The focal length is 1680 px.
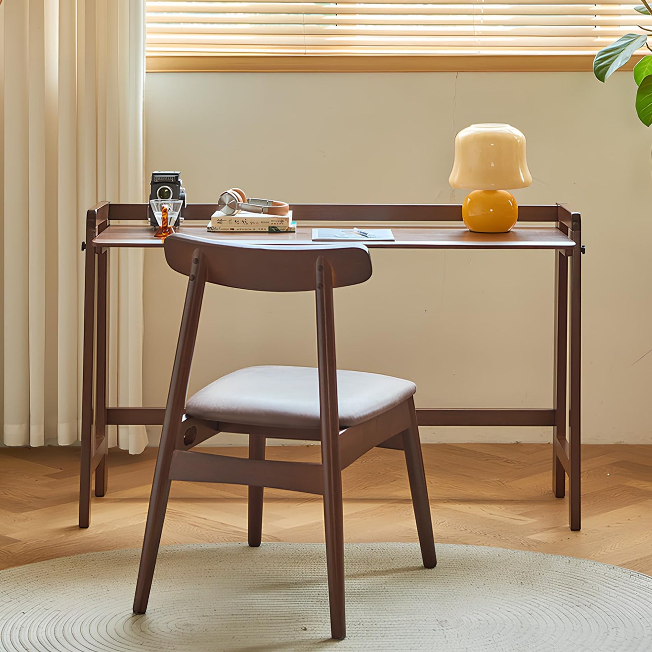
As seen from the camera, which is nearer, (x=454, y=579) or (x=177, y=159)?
(x=454, y=579)

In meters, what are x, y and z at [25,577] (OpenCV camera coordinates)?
(-0.64, 0.54, 3.60)

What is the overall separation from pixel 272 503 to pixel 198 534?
0.45 metres

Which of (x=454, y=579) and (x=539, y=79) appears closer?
(x=454, y=579)

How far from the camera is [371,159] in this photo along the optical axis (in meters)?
5.39

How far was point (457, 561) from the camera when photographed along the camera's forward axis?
12.5ft

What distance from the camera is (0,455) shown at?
530 cm

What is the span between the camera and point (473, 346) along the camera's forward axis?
557 cm

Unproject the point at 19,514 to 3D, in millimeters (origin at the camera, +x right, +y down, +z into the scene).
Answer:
(-791, 487, 4343)

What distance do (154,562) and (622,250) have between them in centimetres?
265

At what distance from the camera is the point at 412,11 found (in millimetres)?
5321

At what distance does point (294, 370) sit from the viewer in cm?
372

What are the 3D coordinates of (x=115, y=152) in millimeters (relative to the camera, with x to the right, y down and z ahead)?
(-629, -518, 5028)

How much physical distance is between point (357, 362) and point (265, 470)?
2432 mm

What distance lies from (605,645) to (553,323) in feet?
8.21

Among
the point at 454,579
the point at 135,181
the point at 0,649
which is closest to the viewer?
the point at 0,649

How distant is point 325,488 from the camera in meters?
3.07

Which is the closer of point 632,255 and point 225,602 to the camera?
point 225,602

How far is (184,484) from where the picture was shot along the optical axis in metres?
4.83

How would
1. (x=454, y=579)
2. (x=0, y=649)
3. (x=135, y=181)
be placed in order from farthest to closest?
(x=135, y=181) > (x=454, y=579) > (x=0, y=649)

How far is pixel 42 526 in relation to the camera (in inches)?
165

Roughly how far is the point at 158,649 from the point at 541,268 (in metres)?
2.74

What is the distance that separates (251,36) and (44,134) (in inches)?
29.5
